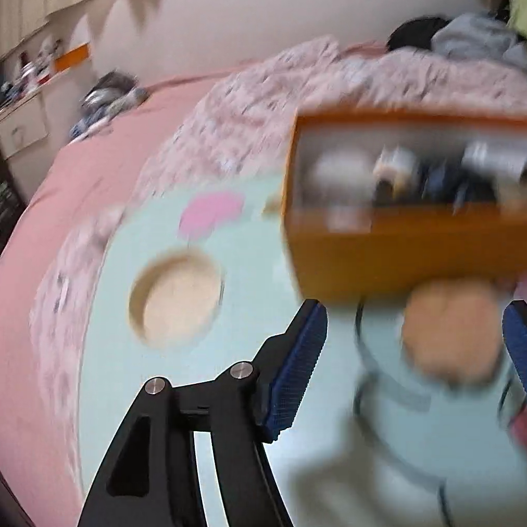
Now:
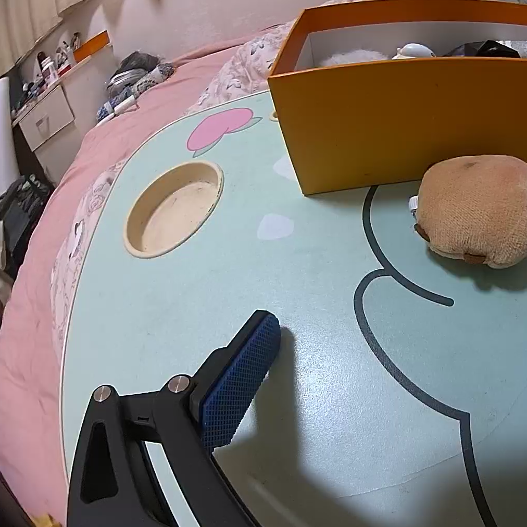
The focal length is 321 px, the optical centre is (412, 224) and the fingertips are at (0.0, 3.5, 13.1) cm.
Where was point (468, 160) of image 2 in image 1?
[447, 295]
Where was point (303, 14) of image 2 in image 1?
[297, 119]
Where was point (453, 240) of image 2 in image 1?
[433, 362]
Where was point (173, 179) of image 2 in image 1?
[169, 263]
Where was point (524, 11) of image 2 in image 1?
[500, 121]
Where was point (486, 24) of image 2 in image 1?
[465, 132]
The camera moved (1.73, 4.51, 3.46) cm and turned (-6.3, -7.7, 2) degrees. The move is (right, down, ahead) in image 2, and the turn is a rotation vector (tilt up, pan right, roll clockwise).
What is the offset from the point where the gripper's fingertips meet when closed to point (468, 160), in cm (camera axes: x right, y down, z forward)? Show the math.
Match in image 1: (447, 295)
Lens distortion: small
Corrected for the turn = (447, 295) rotated by (6.3, 7.7, -2) degrees = (492, 258)
Parallax in y = 258 - 160 = 98 px
Pixels from centre = 258 - 224 = 34 px
Depth = (focal length * move down - pixels from centre * move ahead) / parallax = (321 * 4.51 - 34 * 3.46) / 98 = (1447.71 - 117.64) / 98 = 1330.07 / 98 = 13.6 cm
Right of the camera = (x - centre x) * depth / focal length = (468 - 412) * 13.6 / 321 = 2.4 cm
Down from the camera = (y - centre y) * depth / focal length = (160 - 224) * 13.6 / 321 = -2.7 cm
Offset = (right, down, depth) - fingertips = (2.4, -2.7, 13.6) - (0.0, 3.5, 13.1) = (2.4, -6.2, 0.5) cm
Between the fingers? no
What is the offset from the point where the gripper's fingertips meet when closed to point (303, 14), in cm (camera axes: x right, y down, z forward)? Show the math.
Match in image 1: (297, 119)
Lens distortion: too large to triangulate
Depth ~ 17.3 cm
Right of the camera ~ -7.4 cm
Down from the camera ~ -14.2 cm
Offset = (right, down, depth) - fingertips = (-7.4, -14.2, 17.3) - (0.0, 3.5, 13.1) = (-7.4, -17.7, 4.2) cm
Between the fingers? no
